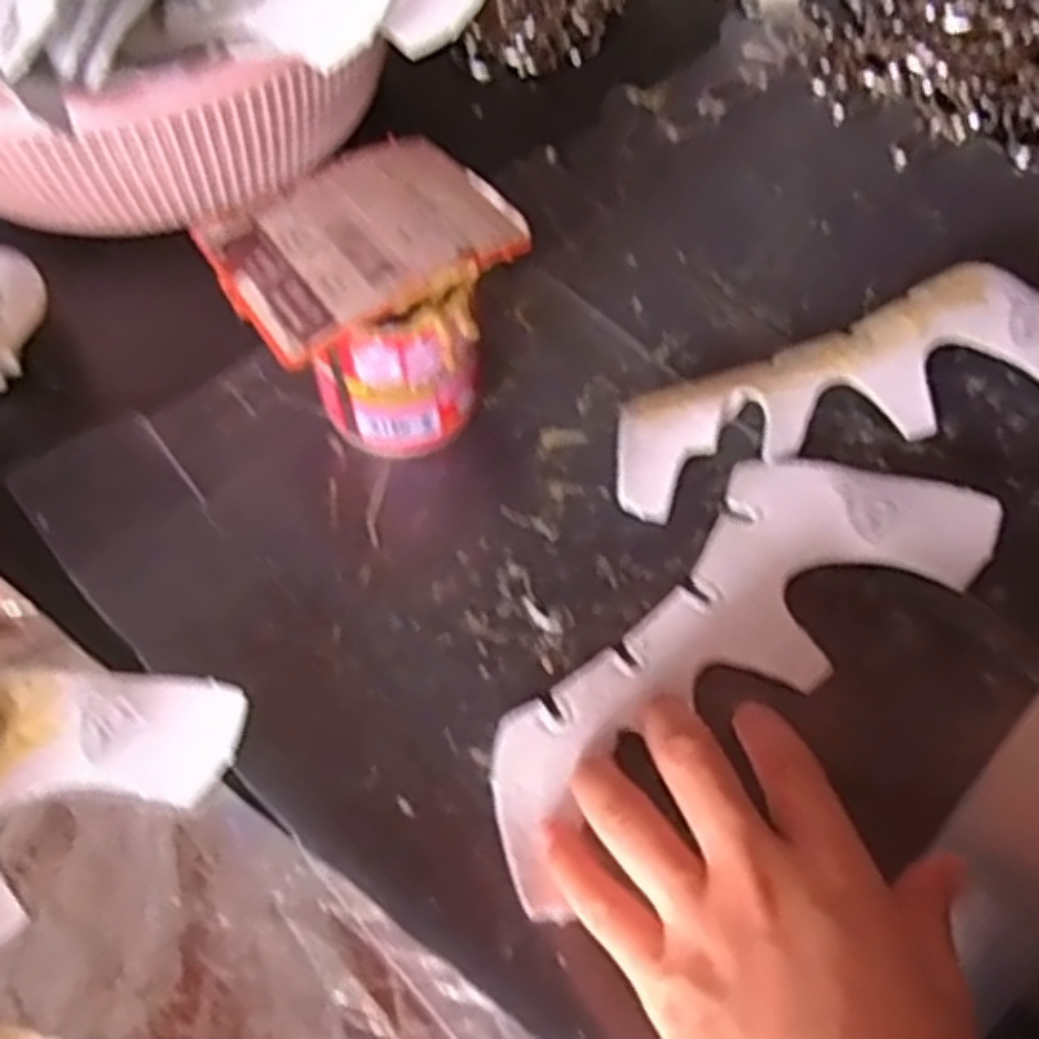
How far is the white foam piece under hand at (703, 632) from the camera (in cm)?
37.0
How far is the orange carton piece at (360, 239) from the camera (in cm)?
38.2
